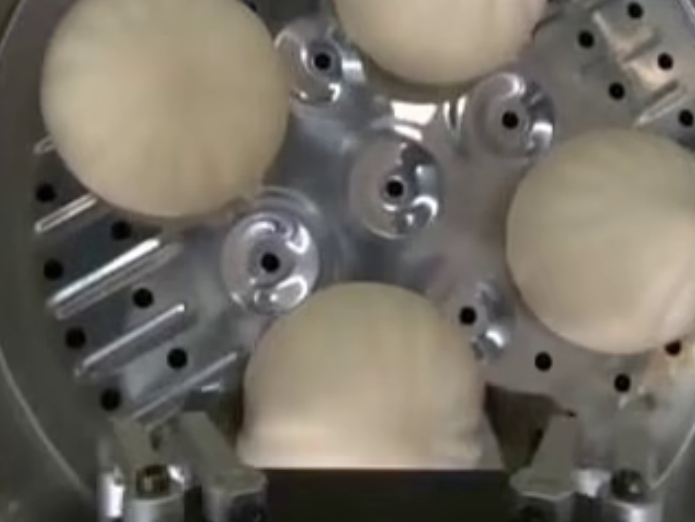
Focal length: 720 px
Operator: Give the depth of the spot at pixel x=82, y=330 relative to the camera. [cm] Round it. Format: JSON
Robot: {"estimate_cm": 23}
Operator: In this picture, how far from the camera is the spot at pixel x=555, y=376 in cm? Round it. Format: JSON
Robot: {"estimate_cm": 26}
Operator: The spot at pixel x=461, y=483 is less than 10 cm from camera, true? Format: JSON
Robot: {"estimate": false}
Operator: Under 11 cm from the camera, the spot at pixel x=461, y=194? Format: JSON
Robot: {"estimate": false}
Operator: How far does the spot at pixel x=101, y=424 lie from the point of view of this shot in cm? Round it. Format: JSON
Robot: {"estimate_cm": 23}
